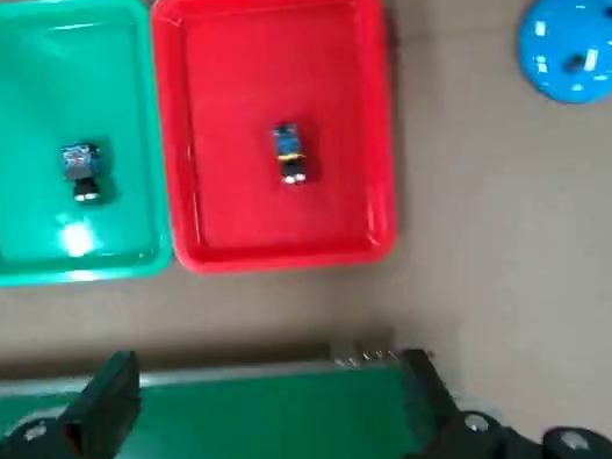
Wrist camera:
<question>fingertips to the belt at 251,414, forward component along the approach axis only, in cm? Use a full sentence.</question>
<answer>Along the gripper's pointing direction, the belt at 251,414 lies ahead of the fingertips by 32.7cm.</answer>
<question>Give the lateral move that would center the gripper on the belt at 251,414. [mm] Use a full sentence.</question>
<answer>The lateral move that lines the hand up with the belt at 251,414 is 46mm left.</answer>
